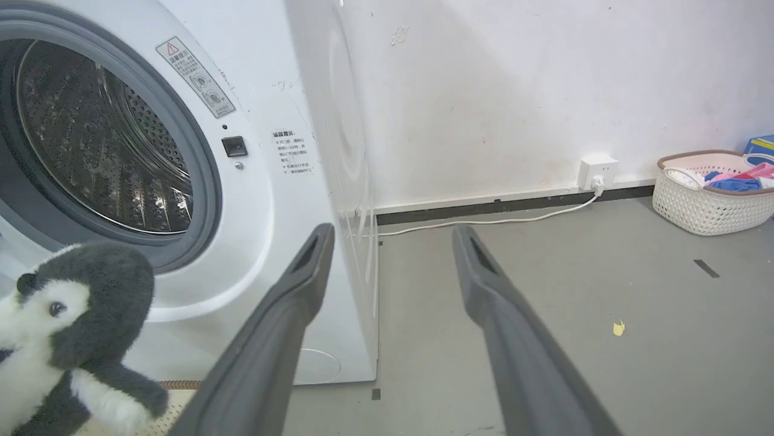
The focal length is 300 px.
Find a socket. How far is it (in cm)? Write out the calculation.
Location: (597, 165)
Endpoints: (579, 172), (617, 172)
Size in the image = 617 - 579 = 38 px
Real size ~ 10.8 cm
Depth = focal length * real size / size in the image = 300 * 10.8 / 38 = 85.3 cm
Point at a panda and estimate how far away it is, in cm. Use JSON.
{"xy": [74, 312], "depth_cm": 23.9}
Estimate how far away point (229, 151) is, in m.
0.33
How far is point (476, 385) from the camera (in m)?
0.54
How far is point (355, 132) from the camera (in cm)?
60.0
